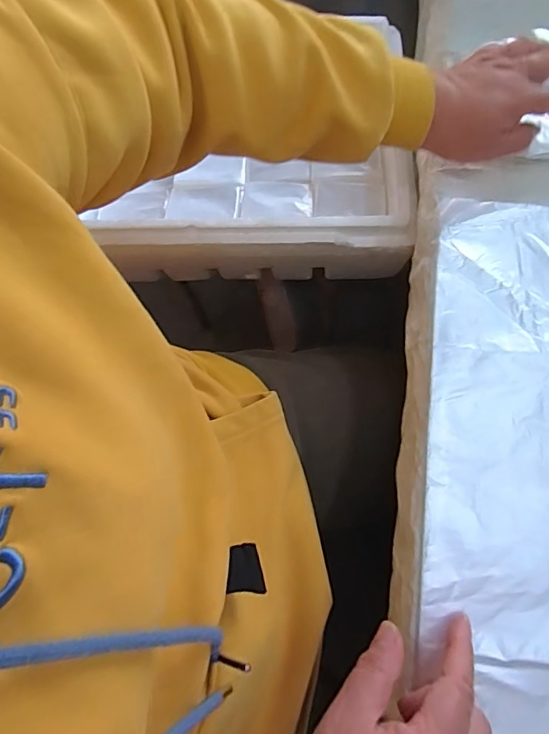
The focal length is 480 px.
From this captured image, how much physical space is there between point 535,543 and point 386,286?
723 millimetres

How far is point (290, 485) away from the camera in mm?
399

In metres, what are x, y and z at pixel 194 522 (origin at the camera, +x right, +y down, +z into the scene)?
(-0.037, 0.075, 0.285)

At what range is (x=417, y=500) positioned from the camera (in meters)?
0.360

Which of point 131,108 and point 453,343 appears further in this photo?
point 453,343

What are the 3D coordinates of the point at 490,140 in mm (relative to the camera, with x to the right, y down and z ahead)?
(175, -183, 330)

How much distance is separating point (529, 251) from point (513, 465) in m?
0.177

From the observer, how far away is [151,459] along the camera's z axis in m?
0.250

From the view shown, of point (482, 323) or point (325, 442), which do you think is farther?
point (325, 442)

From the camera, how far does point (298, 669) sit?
370 millimetres

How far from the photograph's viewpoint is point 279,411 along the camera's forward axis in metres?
0.413

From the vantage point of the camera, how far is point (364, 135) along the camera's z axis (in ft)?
1.020

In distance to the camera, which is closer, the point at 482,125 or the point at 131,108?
the point at 131,108

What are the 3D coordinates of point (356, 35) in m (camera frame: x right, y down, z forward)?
(0.060, -0.235, 0.288)

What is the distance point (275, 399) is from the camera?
1.364 feet

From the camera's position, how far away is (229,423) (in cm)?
38.9

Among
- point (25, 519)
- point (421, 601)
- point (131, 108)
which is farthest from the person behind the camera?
point (421, 601)

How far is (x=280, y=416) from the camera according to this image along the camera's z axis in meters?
0.413

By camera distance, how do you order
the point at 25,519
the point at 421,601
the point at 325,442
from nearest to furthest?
1. the point at 25,519
2. the point at 421,601
3. the point at 325,442

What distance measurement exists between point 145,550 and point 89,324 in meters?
0.105

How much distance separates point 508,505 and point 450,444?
5.6 cm

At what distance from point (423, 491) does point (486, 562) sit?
2.37 inches

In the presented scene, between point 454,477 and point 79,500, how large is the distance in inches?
10.10
